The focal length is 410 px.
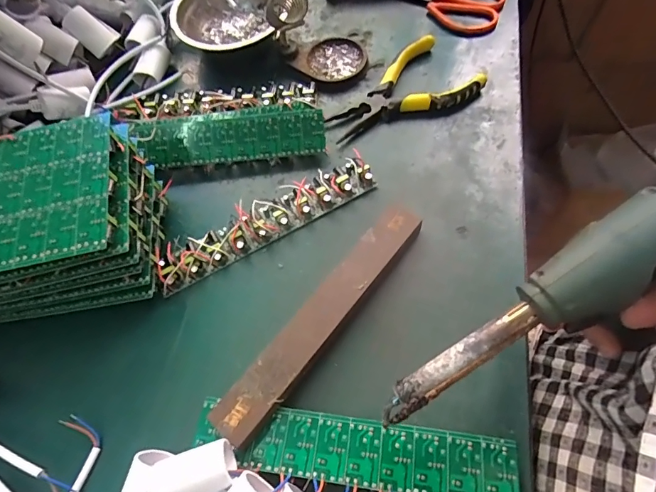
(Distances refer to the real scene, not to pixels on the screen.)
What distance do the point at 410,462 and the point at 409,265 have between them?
14.3cm

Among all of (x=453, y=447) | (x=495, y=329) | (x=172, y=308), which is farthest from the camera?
(x=172, y=308)

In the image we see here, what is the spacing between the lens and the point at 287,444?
26.6 cm

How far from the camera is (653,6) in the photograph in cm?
63.3

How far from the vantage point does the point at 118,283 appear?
310mm

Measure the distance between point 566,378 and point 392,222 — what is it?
6.67 inches

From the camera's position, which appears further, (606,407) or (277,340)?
(277,340)

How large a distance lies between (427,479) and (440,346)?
93 millimetres

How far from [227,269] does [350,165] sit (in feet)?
0.456

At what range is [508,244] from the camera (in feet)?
1.068

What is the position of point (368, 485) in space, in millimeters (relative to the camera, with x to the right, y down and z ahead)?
(25, 145, 250)

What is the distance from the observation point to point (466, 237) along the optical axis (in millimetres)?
336

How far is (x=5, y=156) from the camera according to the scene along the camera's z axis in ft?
0.989

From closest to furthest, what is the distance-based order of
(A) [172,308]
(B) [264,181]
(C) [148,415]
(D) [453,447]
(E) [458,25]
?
(D) [453,447] < (C) [148,415] < (A) [172,308] < (B) [264,181] < (E) [458,25]

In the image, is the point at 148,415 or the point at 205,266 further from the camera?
the point at 205,266

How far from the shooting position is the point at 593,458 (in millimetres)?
244

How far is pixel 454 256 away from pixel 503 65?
21.1cm

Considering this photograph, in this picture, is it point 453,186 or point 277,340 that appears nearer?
point 277,340

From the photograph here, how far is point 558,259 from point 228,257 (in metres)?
0.243

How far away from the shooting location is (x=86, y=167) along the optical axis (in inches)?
11.34

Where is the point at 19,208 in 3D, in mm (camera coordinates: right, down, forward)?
(-210, -25, 280)

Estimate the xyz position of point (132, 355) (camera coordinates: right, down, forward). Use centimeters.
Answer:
(-15.3, 8.6, 32.3)

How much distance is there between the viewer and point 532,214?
2.906ft
